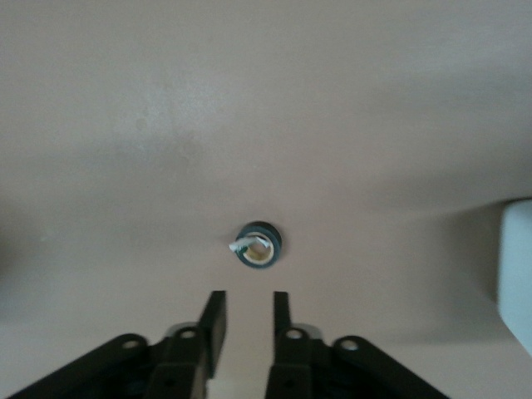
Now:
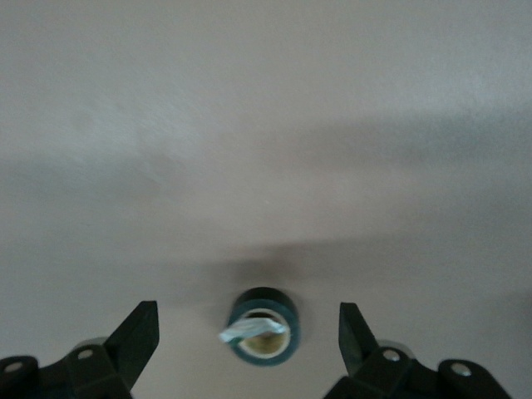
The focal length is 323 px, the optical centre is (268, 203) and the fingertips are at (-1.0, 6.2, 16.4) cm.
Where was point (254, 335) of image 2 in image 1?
[252, 248]
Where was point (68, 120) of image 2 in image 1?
[131, 123]
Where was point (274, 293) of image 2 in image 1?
[264, 224]
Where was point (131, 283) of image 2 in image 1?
[177, 222]
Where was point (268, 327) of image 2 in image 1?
[260, 243]
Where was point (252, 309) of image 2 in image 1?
[250, 232]
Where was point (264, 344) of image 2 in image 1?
[258, 254]
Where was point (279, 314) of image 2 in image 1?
[267, 236]
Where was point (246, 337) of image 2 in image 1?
[246, 250]
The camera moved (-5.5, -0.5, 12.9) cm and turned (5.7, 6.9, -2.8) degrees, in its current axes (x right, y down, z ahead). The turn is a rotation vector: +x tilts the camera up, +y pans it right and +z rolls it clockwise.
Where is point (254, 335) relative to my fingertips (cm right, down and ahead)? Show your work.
In image 1: (252, 248)
Lens distortion: small
Without the rotation = (252, 248) rotated by (-5.7, -6.9, 2.8) degrees = (209, 280)
Disparity in y = 280 − 335 = -55 px
Pixels from centre = 280 − 203 = 77 px
Depth = (focal length × move down − pixels from centre × move ahead) ÷ disparity = (323 × (-0.5) − 77 × 12.9) ÷ (-55) = (-161.5 − 993.3) ÷ (-55) = -1154.8 ÷ (-55) = 21.0 cm
Right of the camera = (x − centre x) × depth ÷ focal length = (254 − 268) × 21.0 ÷ 323 = -0.9 cm
Down from the camera = (y − centre y) × depth ÷ focal length = (335 − 203) × 21.0 ÷ 323 = 8.6 cm
From the fingertips = (right, down, depth) − fingertips = (-0.9, 8.6, 21.0) − (-1.0, 6.2, 16.4) = (0.1, 2.4, 4.6) cm
Between the fingers? no
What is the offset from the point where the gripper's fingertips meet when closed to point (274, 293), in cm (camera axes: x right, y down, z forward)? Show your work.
In image 1: (264, 224)
Lens distortion: small
Without the rotation = (264, 224) rotated by (-5.7, -6.9, 2.8) degrees = (223, 256)
Disparity in x = 223 − 274 = -51 px
Pixels from centre = 223 − 268 = -45 px
Depth = (focal length × move right − pixels from centre × move ahead) ÷ disparity = (323 × (-5.5) − (-45) × 12.9) ÷ (-51) = (-1776.5 − (-580.5)) ÷ (-51) = -1196 ÷ (-51) = 23.5 cm
Right of the camera = (x − centre x) × depth ÷ focal length = (274 − 268) × 23.5 ÷ 323 = 0.4 cm
Down from the camera = (y − centre y) × depth ÷ focal length = (293 − 203) × 23.5 ÷ 323 = 6.5 cm
From the fingertips = (right, down, depth) − fingertips = (0.4, 6.5, 23.5) − (-1.0, 6.2, 16.4) = (1.4, 0.3, 7.1) cm
Between the fingers? no
